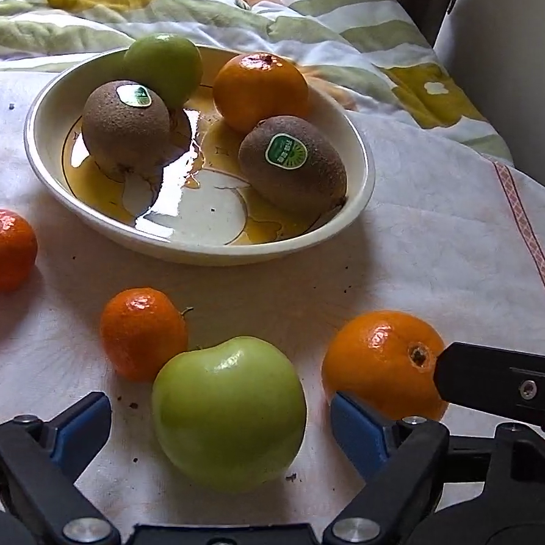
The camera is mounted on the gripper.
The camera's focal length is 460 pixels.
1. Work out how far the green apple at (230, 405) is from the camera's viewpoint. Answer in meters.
0.126 meters, roughly.
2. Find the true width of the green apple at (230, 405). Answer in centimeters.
It's about 4.9 centimeters across.
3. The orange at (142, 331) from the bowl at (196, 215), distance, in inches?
Straight line: 3.6 inches.
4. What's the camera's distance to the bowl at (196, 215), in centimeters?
About 24.1 centimeters from the camera.
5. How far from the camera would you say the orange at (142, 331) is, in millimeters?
Roughly 170 millimeters from the viewpoint.
